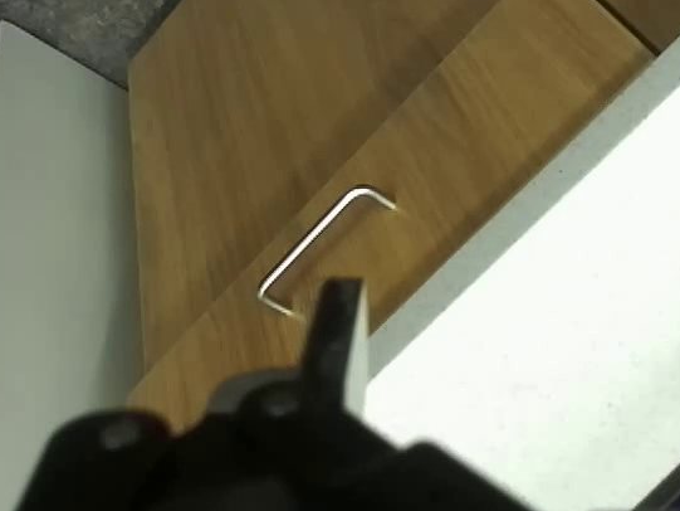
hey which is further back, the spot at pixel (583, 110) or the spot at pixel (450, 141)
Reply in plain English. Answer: the spot at pixel (450, 141)
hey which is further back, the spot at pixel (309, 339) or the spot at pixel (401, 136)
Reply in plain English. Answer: the spot at pixel (401, 136)
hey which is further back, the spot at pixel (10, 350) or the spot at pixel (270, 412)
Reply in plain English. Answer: the spot at pixel (10, 350)
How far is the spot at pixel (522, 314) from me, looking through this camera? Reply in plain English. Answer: Roughly 0.511 meters.
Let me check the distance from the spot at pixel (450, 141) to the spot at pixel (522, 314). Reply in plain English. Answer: 0.121 meters or so.
